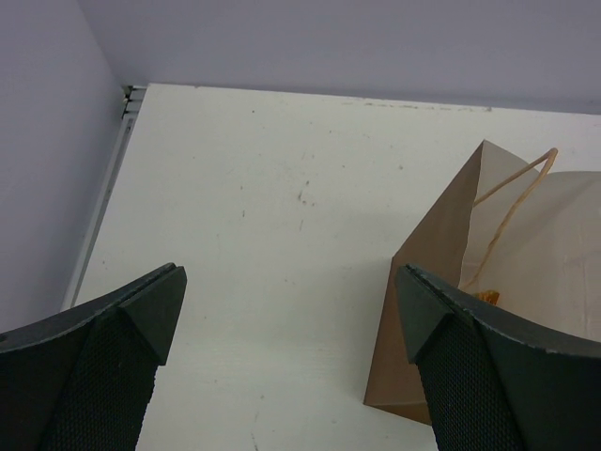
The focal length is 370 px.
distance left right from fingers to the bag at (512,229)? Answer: right by 20.1 centimetres
